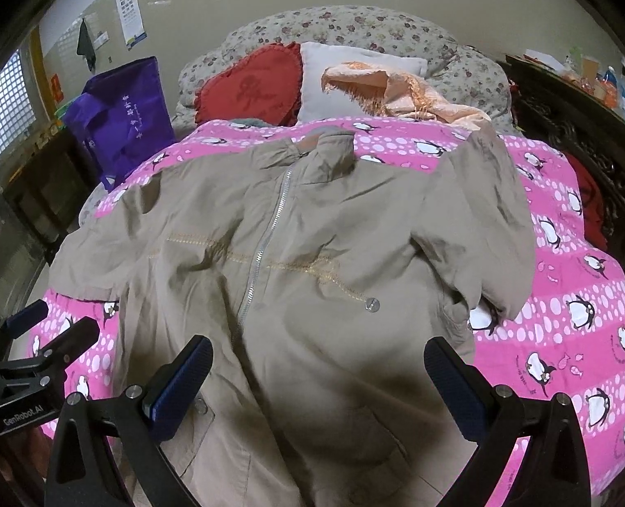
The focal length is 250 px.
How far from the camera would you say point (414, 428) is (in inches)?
6.13

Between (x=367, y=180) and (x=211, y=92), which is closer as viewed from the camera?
(x=367, y=180)

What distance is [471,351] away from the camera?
0.18 metres

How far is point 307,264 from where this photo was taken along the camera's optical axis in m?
0.26

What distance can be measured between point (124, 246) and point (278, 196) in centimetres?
22.7

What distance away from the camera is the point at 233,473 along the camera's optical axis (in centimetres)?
12.9

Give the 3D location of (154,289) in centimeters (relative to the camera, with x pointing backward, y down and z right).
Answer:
(-25.4, 4.0, -18.6)

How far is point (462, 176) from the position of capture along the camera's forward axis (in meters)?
0.28

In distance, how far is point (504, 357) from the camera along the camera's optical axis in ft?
0.63

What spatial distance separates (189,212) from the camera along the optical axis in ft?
0.87

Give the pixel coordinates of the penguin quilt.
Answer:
(579,279)

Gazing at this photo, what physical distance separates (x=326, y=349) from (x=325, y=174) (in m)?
0.19

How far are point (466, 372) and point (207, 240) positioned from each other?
0.835 feet

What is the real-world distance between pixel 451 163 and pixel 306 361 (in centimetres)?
24.3

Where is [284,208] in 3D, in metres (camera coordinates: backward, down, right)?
(-0.284, -0.051, -0.032)

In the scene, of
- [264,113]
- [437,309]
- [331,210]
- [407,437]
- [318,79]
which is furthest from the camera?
[264,113]

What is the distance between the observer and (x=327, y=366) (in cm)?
19.4

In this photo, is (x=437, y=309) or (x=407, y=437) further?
(x=437, y=309)
